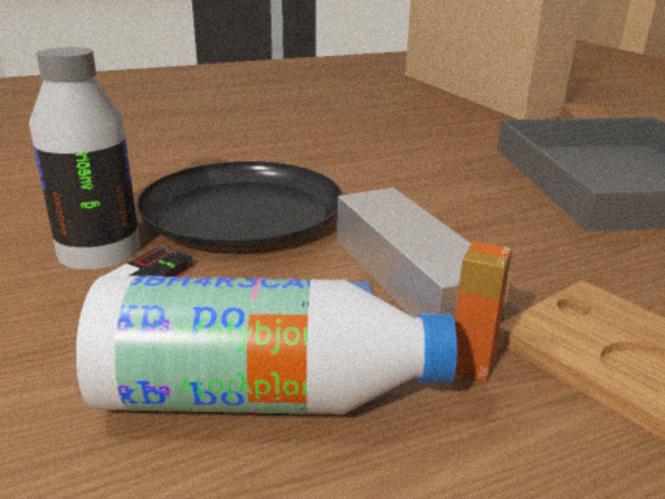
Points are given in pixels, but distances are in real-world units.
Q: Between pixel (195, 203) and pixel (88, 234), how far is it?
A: 10.7 cm
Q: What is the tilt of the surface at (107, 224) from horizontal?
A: 90 deg
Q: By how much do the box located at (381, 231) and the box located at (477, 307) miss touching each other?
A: 0.9 cm
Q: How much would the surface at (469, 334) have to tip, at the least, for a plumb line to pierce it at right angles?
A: 90 deg
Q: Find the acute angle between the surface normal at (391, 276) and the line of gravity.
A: 90 deg
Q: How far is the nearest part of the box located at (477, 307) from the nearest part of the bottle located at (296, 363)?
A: 0.7 cm
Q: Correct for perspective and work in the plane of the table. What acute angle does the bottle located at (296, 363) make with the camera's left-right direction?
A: 1 deg
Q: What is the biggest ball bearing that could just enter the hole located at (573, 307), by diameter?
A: 1.7 cm
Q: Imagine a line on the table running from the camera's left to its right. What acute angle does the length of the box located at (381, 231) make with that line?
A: 66 deg
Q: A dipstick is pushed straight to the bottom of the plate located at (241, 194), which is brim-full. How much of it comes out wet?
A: 1.3 cm
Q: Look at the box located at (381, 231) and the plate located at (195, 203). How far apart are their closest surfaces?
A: 0.6 cm
